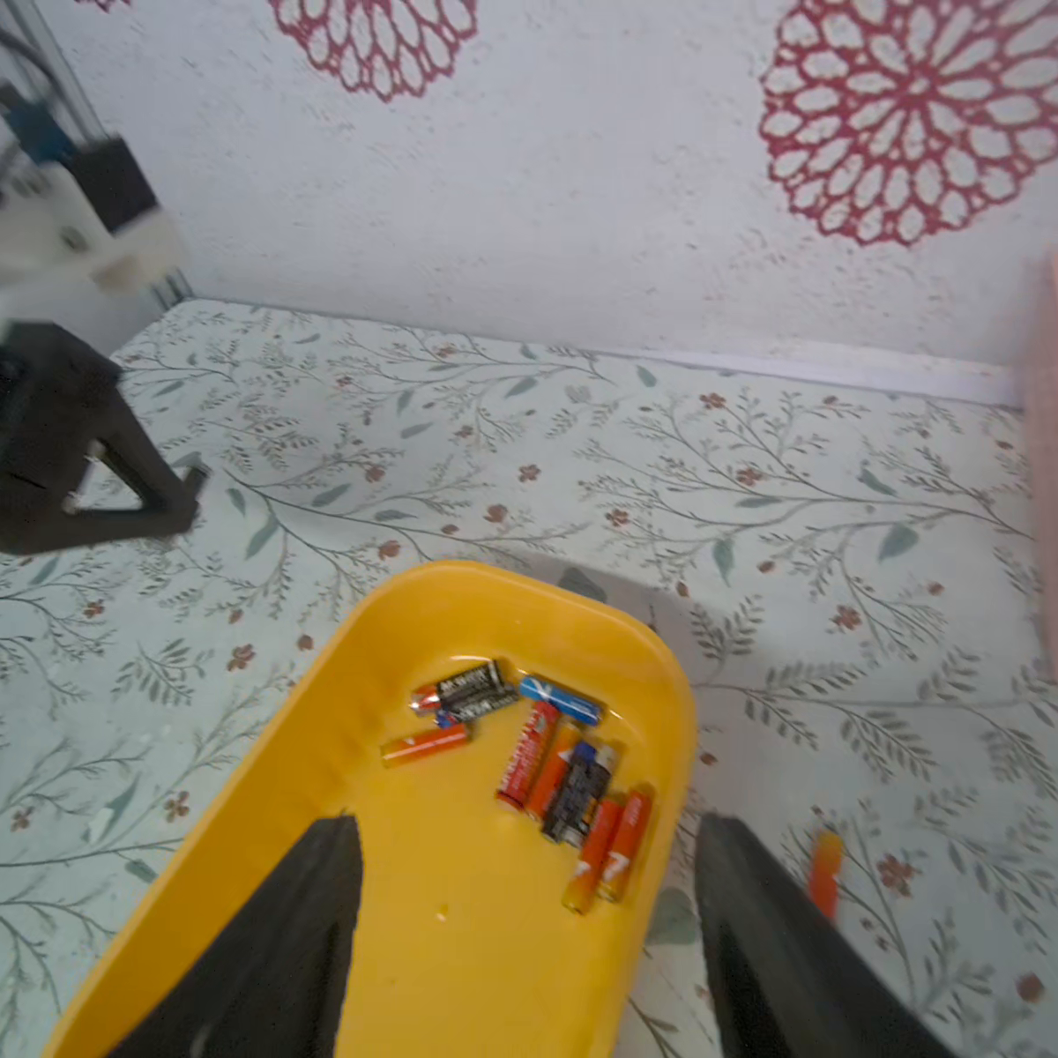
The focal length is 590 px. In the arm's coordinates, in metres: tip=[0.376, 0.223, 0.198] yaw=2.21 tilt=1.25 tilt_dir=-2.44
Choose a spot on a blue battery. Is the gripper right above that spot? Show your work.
Blue battery: pixel (535, 689)
Where the gripper would land: (608, 1026)
Offset right in the picture ≈ -0.026 m
Offset up in the picture ≈ 0.128 m
Picture right, in the arm's axes = (cos(yaw), sin(yaw)) = (cos(2.21), sin(2.21)) = (-0.597, 0.803)
Picture up, in the arm's axes = (-sin(yaw), cos(yaw)) = (-0.803, -0.597)
Move = offset right * picture right + offset up * picture up = -0.026 * (-0.597, 0.803) + 0.128 * (-0.803, -0.597) = (-0.087, -0.097) m
New position = tip + move = (0.376, 0.223) + (-0.087, -0.097) = (0.289, 0.126) m
Length of the move = sqrt((-0.087)^2 + (-0.097)^2) = 0.130 m
Lined up (within 0.02 m)? 0.130 >= 0.02, so no
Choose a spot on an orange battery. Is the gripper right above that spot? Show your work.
Orange battery: pixel (582, 887)
Where the gripper would land: (608, 1026)
Offset right in the picture ≈ -0.007 m
Offset up in the picture ≈ 0.041 m
Picture right, in the arm's axes = (cos(yaw), sin(yaw)) = (cos(2.21), sin(2.21)) = (-0.597, 0.803)
Picture up, in the arm's axes = (-sin(yaw), cos(yaw)) = (-0.803, -0.597)
Move = offset right * picture right + offset up * picture up = -0.007 * (-0.597, 0.803) + 0.041 * (-0.803, -0.597) = (-0.029, -0.030) m
New position = tip + move = (0.376, 0.223) + (-0.029, -0.030) = (0.347, 0.193) m
Length of the move = sqrt((-0.029)^2 + (-0.030)^2) = 0.042 m
Lined up (within 0.02 m)? 0.042 >= 0.02, so no
